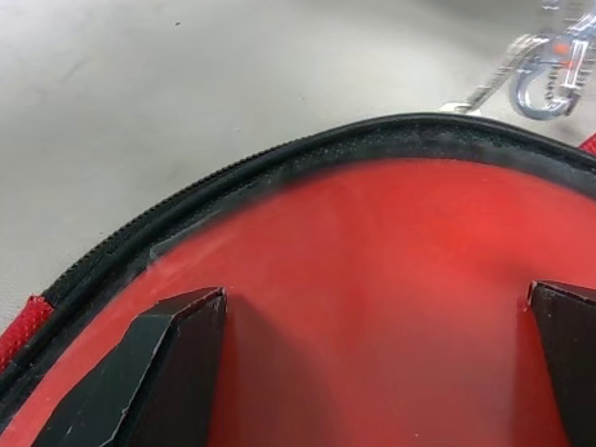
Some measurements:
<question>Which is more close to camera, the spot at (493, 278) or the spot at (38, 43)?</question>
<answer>It's the spot at (493, 278).</answer>
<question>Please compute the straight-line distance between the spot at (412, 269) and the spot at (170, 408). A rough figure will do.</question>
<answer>Close to 6 cm.</answer>
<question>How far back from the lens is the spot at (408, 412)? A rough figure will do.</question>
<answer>Maybe 9 cm.</answer>
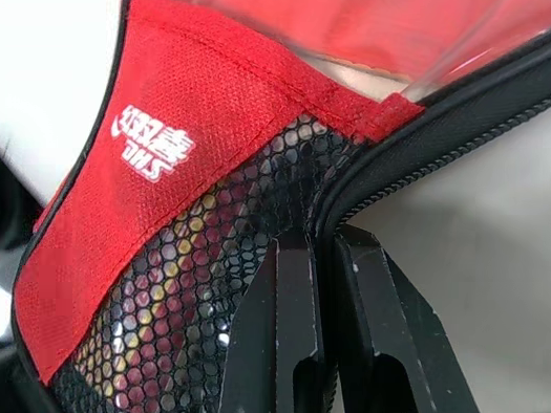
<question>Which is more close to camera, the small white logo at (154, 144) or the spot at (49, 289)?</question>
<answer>It's the small white logo at (154, 144).</answer>
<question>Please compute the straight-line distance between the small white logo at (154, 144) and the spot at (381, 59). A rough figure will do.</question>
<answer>Close to 7 cm.</answer>
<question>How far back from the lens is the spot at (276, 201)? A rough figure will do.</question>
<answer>Maybe 10 cm.</answer>
